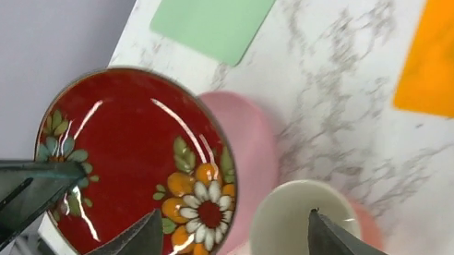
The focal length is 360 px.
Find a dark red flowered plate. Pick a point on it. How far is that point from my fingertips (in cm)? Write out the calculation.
Where the fingertips would meet: pixel (235, 221), depth ≈ 14.9 cm
Dark red flowered plate: pixel (152, 151), depth ≈ 26.5 cm
Ahead = object depth − fingertip depth = 26.5 − 14.9 = 11.6 cm
Right of the fingertips ≈ -6.2 cm
Down from the fingertips ≈ -3.5 cm
Distance = √(ahead² + right² + down²) = √(11.6² + (-6.2)² + (-3.5)²) = 13.6 cm
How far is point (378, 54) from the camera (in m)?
0.347
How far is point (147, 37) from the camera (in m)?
0.575
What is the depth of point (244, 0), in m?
0.466
